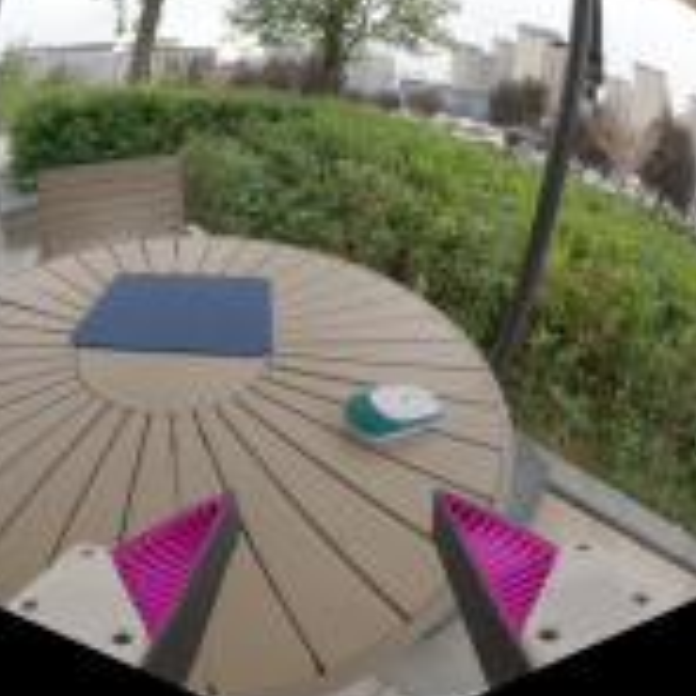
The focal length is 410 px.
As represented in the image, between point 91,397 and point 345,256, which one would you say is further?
point 345,256

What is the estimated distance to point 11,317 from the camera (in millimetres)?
434

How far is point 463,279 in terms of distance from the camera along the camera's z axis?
66.57 inches

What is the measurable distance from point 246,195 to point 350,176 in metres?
0.730

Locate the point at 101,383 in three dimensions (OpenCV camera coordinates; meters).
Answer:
(-0.259, 0.038, 0.376)

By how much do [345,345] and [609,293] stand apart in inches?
51.93

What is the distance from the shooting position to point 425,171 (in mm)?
2039

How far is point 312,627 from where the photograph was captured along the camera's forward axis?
0.729ft

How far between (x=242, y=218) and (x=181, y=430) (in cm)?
235.9

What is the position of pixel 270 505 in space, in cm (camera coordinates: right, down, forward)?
(-6.0, 12.4, 30.3)

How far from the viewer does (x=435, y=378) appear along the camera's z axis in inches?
19.11

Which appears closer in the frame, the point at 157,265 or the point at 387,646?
the point at 387,646

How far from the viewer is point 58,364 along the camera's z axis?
1.256 ft

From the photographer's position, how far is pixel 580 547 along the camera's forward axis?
9.6 cm

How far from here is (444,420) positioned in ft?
1.386

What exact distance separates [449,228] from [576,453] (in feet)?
3.665

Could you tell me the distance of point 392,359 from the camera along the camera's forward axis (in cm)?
50.5

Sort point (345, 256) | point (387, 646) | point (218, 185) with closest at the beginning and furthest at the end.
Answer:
1. point (387, 646)
2. point (345, 256)
3. point (218, 185)

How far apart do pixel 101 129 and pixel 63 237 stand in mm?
2566

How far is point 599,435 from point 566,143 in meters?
1.174

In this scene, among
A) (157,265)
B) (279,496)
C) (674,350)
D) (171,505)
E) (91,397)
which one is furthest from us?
(674,350)

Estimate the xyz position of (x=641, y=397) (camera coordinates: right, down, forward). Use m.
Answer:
(1.153, 0.197, 1.298)

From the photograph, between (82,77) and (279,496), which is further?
(82,77)
